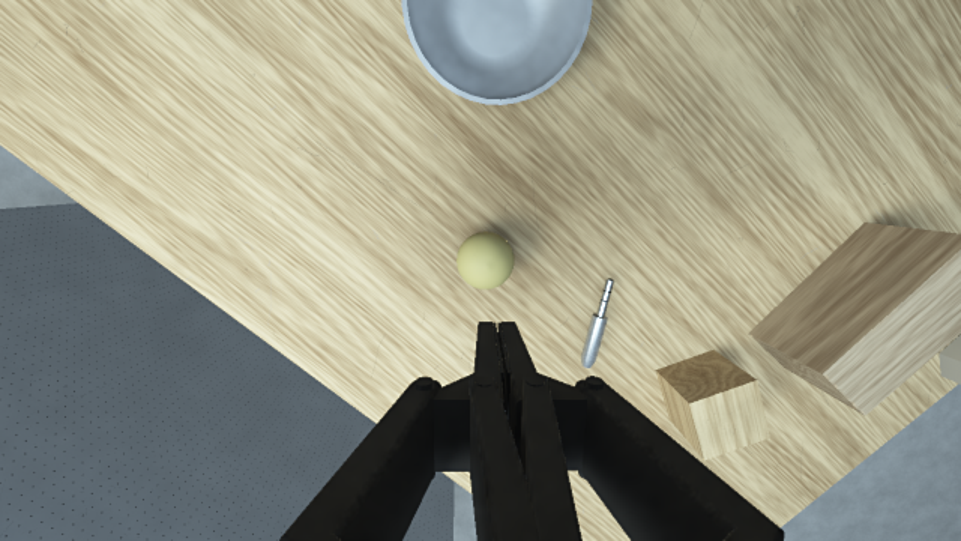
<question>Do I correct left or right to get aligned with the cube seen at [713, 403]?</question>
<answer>right</answer>
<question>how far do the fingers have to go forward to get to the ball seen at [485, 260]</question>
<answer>approx. 110 mm</answer>
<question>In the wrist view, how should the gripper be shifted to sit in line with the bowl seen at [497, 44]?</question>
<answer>9 mm to the right; 146 mm up</answer>
